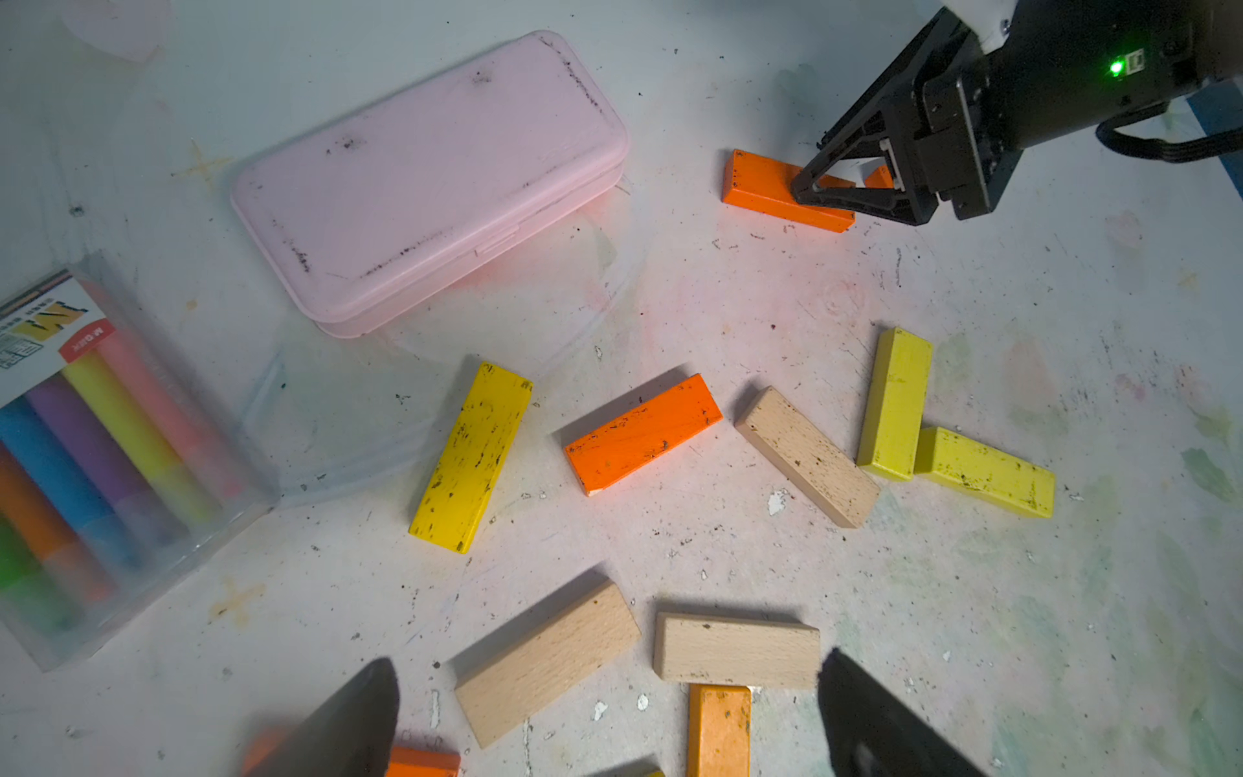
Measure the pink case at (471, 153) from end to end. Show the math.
Actual span ≈ 19.2 cm
Edge pixels: (274, 269), (593, 82)
Span in the image = √((593 − 274)² + (269 − 82)²) = 370 px
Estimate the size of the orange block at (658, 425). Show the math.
Actual span ≈ 8.6 cm
Edge pixels: (575, 473), (711, 396)
Span in the image = √((711 − 575)² + (473 − 396)²) = 156 px
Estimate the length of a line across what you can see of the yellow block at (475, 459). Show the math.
Actual span ≈ 2.9 cm
Edge pixels: (445, 447), (500, 470)
Span in the image = √((500 − 445)² + (470 − 447)²) = 60 px
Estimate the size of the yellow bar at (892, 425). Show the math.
Actual span ≈ 9.0 cm
Edge pixels: (883, 476), (909, 333)
Span in the image = √((909 − 883)² + (476 − 333)²) = 145 px
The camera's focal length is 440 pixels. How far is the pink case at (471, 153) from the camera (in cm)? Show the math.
Depth = focal length × actual span / span in the image = 440 × 19.2 / 370 = 22.8 cm
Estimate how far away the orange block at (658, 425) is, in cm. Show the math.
Depth = focal length × actual span / span in the image = 440 × 8.6 / 156 = 24.3 cm
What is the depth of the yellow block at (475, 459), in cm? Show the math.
Depth = focal length × actual span / span in the image = 440 × 2.9 / 60 = 21.3 cm
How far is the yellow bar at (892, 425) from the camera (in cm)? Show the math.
Depth = focal length × actual span / span in the image = 440 × 9.0 / 145 = 27.3 cm
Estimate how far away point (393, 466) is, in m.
0.226
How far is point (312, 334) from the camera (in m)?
0.230
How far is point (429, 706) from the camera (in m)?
0.211
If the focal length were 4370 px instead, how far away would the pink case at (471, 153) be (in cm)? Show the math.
Depth = focal length × actual span / span in the image = 4370 × 19.2 / 370 = 226.8 cm
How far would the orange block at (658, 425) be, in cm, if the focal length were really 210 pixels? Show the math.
Depth = focal length × actual span / span in the image = 210 × 8.6 / 156 = 11.6 cm
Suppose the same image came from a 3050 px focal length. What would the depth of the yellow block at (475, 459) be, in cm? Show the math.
Depth = focal length × actual span / span in the image = 3050 × 2.9 / 60 = 147.4 cm
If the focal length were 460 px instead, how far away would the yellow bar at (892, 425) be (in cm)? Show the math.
Depth = focal length × actual span / span in the image = 460 × 9.0 / 145 = 28.6 cm
